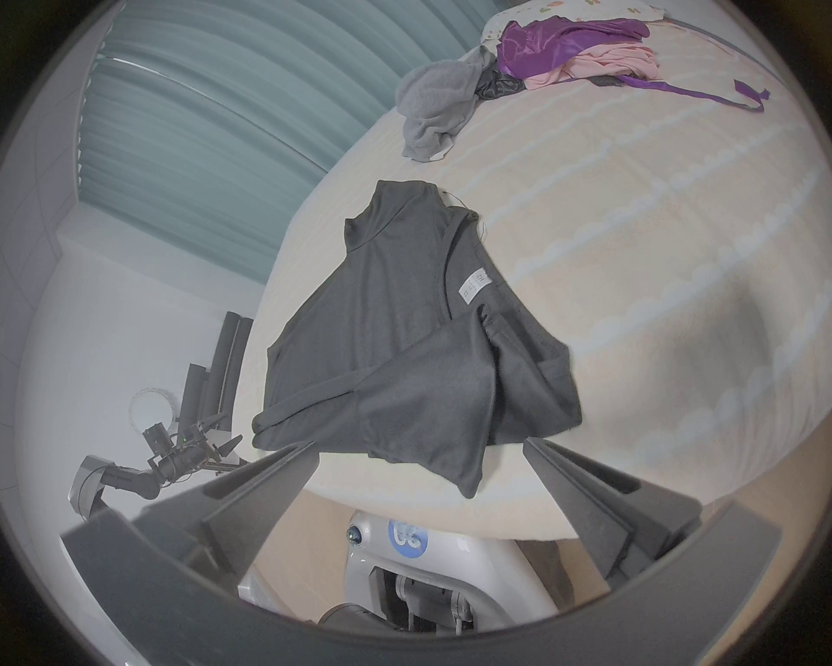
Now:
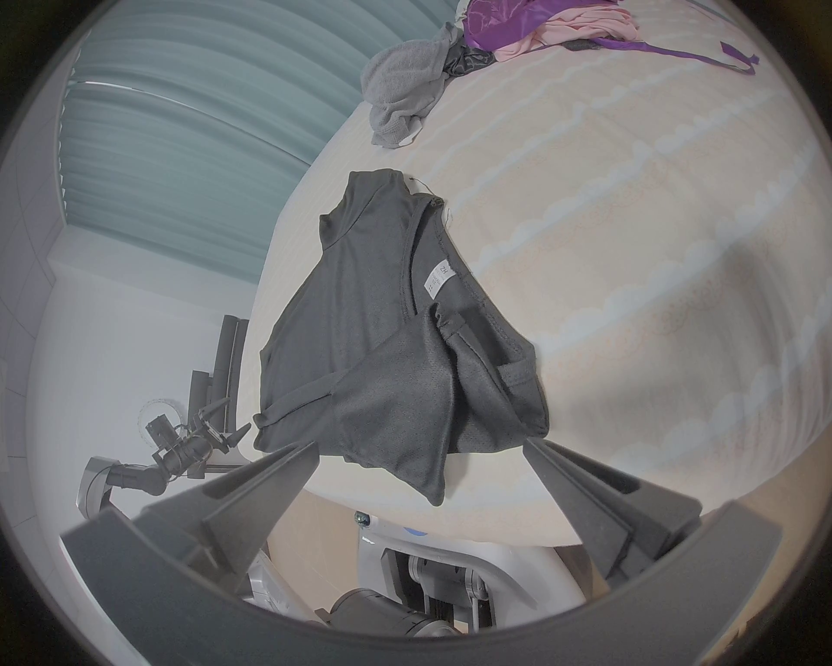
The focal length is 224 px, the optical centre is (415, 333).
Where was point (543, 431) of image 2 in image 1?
[578, 420]
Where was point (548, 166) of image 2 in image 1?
[577, 193]
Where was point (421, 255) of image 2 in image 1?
[456, 263]
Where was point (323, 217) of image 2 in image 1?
[348, 221]
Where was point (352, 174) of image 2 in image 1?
[380, 183]
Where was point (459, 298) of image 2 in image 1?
[495, 304]
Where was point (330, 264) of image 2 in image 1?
[354, 266]
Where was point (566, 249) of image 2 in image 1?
[593, 266]
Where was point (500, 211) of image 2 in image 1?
[533, 229]
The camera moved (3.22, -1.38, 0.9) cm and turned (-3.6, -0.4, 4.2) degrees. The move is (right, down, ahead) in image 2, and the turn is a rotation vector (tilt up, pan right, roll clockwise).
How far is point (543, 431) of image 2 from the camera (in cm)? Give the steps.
Match in image 1: (578, 420)
Lens distortion: too large to triangulate
Estimated depth ~ 10.8 cm
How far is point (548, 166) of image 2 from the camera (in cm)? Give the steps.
Match in image 1: (577, 193)
Lens distortion: too large to triangulate
Estimated depth ~ 13.6 cm
